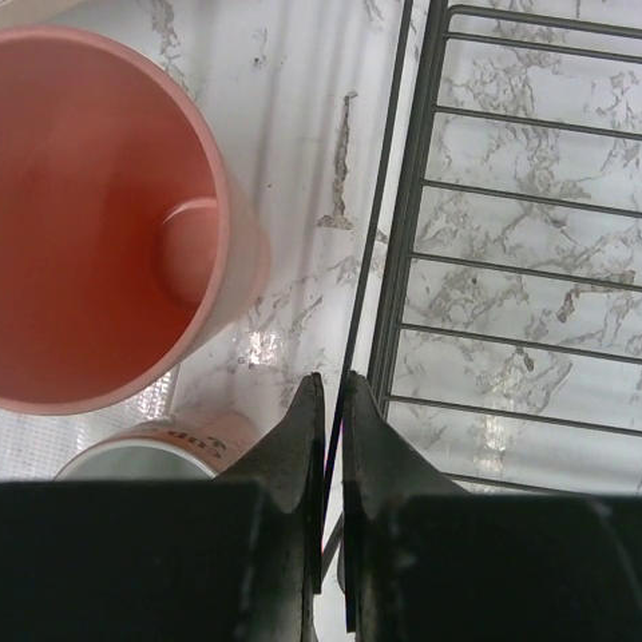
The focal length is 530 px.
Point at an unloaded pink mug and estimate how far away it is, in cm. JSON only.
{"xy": [86, 240], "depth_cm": 19.7}
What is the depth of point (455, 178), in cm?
23.8
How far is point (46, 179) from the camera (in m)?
0.163
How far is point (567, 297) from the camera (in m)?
0.239
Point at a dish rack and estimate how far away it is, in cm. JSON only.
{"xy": [570, 301], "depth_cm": 23.9}
